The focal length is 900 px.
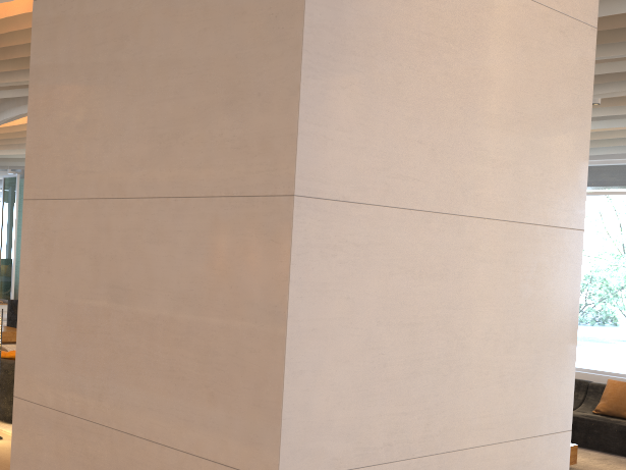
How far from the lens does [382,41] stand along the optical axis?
84.6 inches

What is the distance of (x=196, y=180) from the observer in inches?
86.9

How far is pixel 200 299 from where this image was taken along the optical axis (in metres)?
2.17

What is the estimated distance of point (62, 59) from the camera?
2.71 m

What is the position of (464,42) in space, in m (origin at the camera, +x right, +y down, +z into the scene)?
(0.39, -0.50, 2.37)

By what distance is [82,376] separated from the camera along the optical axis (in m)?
2.54

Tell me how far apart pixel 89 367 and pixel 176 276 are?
48 centimetres

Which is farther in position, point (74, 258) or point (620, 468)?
point (620, 468)

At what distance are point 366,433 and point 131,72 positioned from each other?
3.73ft

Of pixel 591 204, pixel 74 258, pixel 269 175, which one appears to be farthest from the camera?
pixel 591 204

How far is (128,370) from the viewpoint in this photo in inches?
93.5

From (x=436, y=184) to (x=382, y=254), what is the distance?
0.27m

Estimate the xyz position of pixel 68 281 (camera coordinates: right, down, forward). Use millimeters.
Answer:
(-715, 137, 2620)

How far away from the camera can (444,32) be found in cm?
231

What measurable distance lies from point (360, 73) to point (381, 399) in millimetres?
772

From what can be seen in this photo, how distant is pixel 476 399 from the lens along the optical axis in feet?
8.06

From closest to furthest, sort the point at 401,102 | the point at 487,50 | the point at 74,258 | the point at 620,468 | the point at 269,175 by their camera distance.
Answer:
the point at 269,175, the point at 401,102, the point at 487,50, the point at 74,258, the point at 620,468

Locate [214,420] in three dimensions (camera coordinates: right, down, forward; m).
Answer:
(-0.23, 0.44, 2.11)

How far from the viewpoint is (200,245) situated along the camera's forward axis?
2184 mm

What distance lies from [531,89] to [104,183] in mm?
1235

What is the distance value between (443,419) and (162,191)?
0.94m

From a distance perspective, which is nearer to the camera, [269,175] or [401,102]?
[269,175]
